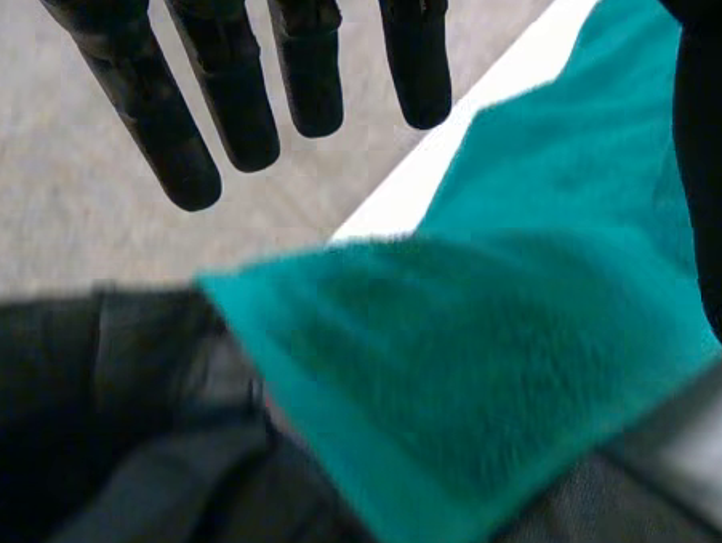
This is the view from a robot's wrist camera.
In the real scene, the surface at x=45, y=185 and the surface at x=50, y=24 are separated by 0.140 m, point to point.
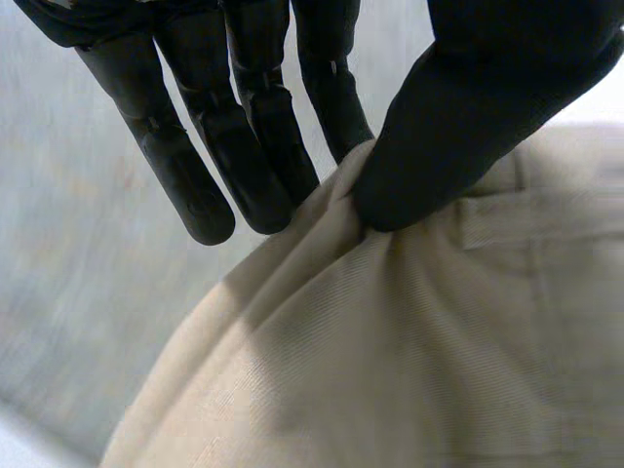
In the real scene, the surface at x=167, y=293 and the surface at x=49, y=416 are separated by 0.211 m, point to point.
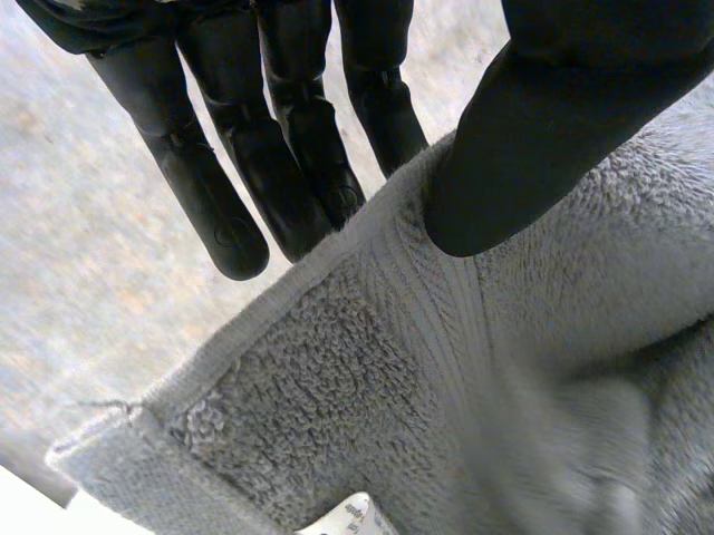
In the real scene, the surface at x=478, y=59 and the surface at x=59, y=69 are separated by 0.667 m, point to point.
